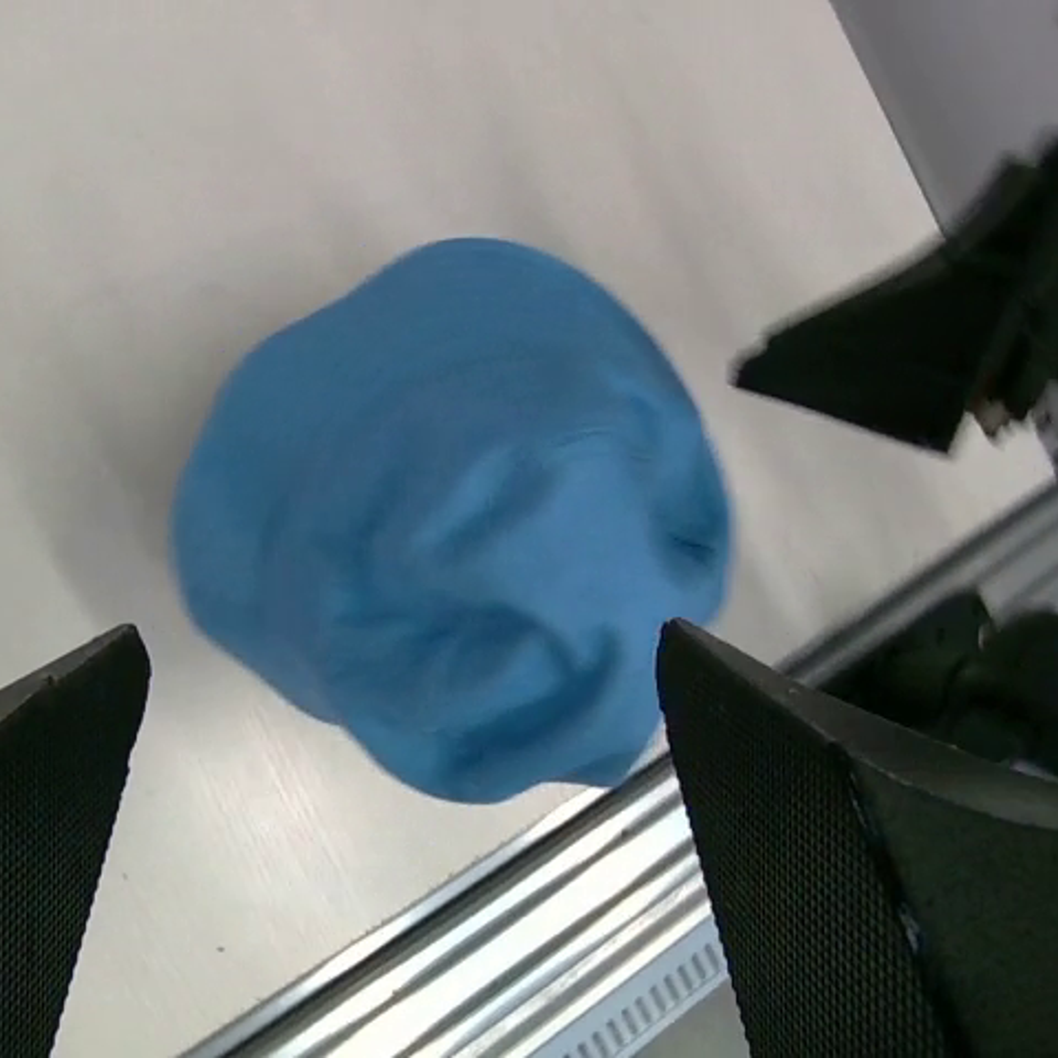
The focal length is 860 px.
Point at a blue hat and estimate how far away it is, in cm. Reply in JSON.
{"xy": [452, 508], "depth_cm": 27.0}
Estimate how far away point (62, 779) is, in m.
0.112
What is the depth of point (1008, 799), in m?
0.073
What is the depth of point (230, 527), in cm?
33.7
